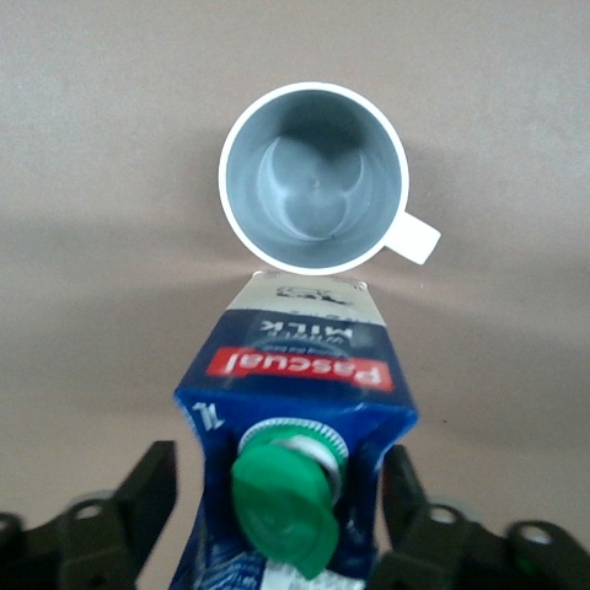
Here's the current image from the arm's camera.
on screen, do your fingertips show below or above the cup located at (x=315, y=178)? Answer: Below.
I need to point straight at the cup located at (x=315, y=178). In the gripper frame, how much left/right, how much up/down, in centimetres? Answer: right by 1.4, up by 12.5
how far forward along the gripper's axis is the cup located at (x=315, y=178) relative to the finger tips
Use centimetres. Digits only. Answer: 14.3
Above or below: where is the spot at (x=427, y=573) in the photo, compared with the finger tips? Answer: Below.
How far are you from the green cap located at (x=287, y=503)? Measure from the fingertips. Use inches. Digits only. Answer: 1.5
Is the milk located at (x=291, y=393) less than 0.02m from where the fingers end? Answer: No.
